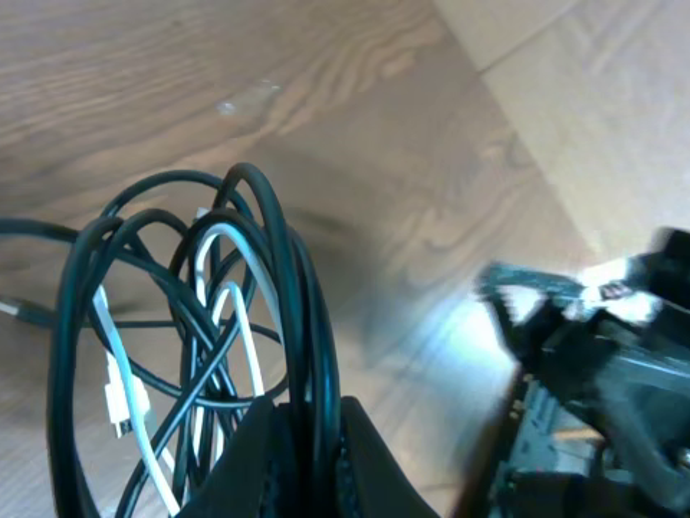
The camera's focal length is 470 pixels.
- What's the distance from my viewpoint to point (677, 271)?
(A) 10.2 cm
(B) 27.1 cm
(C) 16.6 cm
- B
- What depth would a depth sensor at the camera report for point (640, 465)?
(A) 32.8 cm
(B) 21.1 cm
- B
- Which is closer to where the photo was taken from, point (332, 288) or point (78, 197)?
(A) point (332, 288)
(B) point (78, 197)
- B
